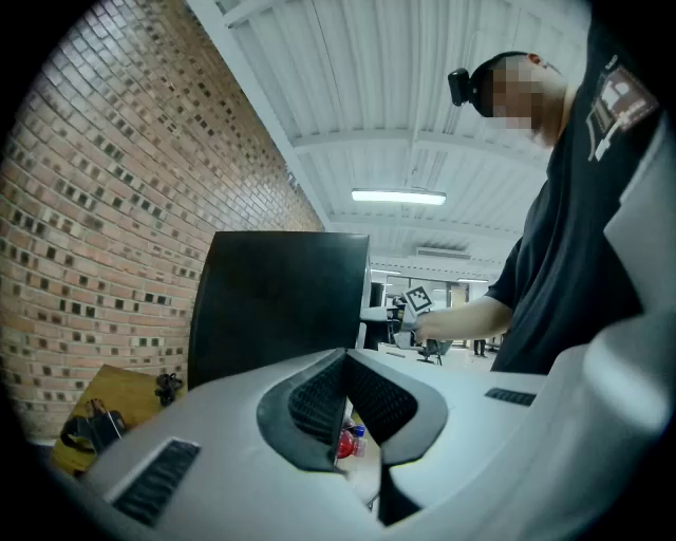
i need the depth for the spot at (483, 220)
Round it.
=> 244 cm
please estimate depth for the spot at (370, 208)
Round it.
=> 308 cm
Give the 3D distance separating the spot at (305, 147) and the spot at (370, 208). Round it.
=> 172 cm
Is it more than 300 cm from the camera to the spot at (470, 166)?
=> no
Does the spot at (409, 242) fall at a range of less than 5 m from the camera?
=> yes
